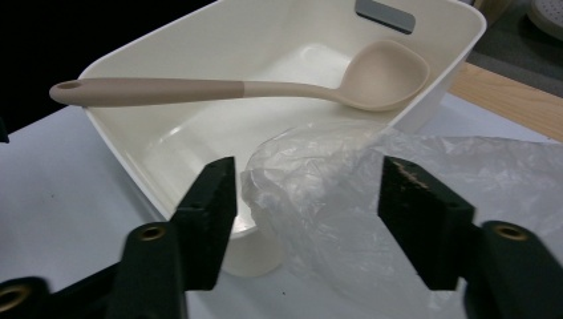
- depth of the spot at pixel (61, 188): 11 in
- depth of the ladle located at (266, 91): 9 in
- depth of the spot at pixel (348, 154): 6 in
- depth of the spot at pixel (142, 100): 8 in
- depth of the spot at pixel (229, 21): 11 in
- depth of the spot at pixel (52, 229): 10 in
